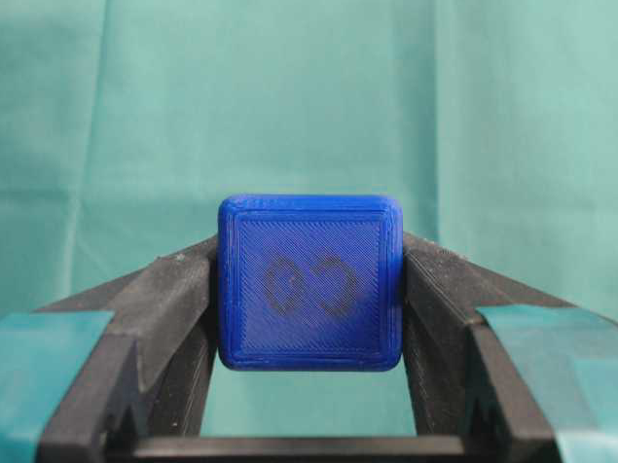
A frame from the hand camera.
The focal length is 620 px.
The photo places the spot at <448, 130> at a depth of 432 millimeters.
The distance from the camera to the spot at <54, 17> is 441 millimeters.
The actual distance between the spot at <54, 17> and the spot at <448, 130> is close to 294 millimeters.
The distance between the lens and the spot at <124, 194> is 417 millimeters.
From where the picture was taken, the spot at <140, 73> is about 434 millimeters away.
